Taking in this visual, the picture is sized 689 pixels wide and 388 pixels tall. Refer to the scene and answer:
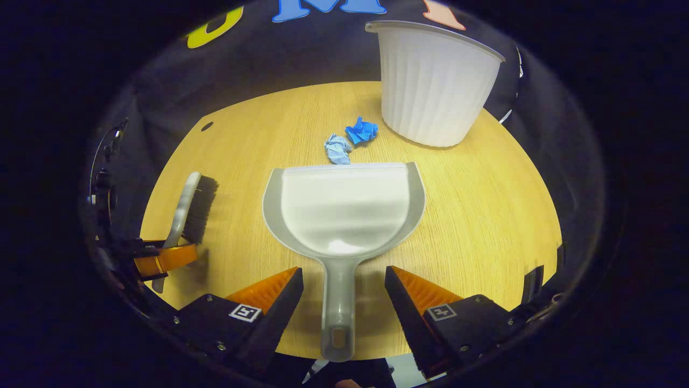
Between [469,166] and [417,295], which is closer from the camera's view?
[417,295]

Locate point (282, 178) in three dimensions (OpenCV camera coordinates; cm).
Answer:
(-9.2, -3.2, 23.8)

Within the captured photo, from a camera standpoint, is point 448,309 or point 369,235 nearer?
point 448,309

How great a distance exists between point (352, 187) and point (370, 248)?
0.09 m

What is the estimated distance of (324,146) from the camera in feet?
0.85

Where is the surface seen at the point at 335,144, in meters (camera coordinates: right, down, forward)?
(-0.016, -0.092, 0.250)

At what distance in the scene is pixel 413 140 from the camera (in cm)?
27.1

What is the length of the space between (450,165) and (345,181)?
0.18m

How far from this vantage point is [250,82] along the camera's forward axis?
0.36 metres

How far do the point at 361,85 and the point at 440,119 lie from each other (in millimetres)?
323

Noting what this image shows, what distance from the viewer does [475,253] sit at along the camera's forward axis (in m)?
0.18

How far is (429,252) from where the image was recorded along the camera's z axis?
0.612ft

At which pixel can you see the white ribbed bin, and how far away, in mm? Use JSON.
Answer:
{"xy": [433, 86], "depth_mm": 157}

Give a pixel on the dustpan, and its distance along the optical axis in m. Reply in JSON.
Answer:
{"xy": [344, 207], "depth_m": 0.218}

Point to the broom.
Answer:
(189, 207)

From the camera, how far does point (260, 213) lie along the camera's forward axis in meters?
0.22

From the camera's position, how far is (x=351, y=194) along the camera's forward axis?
0.23m

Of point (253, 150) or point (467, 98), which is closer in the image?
point (467, 98)

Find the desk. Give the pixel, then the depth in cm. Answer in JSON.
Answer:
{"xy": [484, 215], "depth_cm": 20.2}

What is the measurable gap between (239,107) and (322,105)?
1.002 feet

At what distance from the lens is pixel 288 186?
23.5 centimetres
